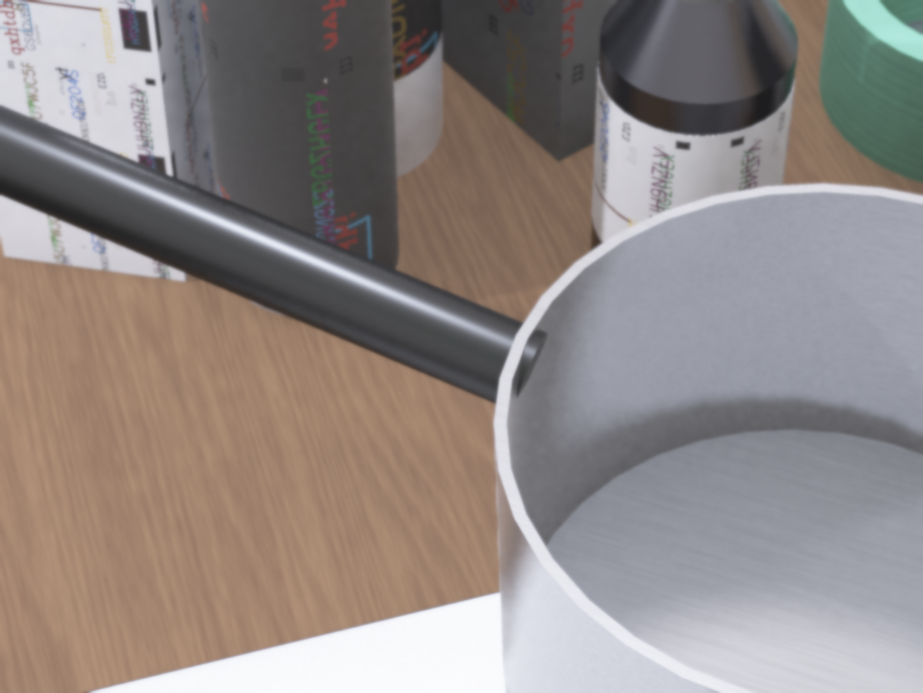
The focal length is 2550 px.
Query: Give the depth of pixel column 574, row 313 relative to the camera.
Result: 25.7 in
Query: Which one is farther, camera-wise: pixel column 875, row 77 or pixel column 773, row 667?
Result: Pixel column 875, row 77
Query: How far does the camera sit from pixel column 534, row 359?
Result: 25.0 in
